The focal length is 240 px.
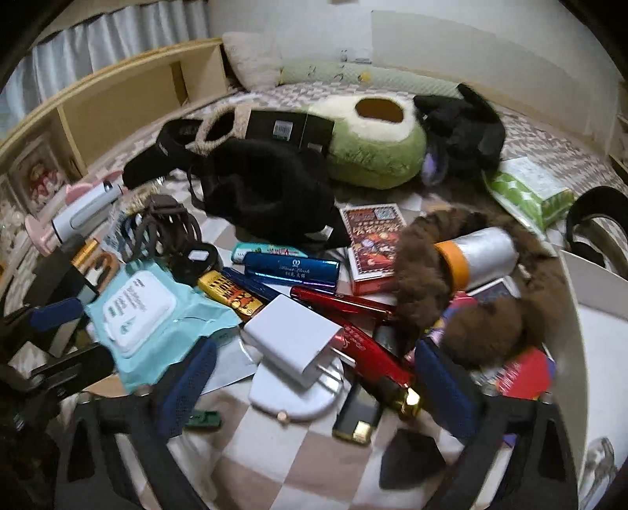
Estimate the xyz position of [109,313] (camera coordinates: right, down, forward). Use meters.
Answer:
(-0.167, 0.035, 0.140)

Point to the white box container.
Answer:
(581, 283)

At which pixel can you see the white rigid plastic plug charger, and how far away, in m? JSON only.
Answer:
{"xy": [293, 337], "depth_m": 0.123}

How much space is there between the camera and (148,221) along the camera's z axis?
0.571ft

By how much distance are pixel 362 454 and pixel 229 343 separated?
0.110 m

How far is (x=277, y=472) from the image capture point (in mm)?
99

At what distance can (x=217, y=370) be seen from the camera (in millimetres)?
141

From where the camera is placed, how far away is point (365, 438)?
108 mm

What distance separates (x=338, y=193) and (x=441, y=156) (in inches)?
5.20

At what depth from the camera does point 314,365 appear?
0.117 metres

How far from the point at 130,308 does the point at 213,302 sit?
0.237 ft

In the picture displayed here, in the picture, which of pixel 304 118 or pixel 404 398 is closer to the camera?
pixel 404 398

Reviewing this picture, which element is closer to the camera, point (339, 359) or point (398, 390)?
point (398, 390)

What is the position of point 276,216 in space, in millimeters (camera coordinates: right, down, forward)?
(-35, -46, 203)

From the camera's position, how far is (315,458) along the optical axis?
0.105m

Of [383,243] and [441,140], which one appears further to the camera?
[441,140]

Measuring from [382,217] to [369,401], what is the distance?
15.4 centimetres

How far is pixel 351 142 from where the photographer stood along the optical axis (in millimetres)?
218

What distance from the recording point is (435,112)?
0.700 ft
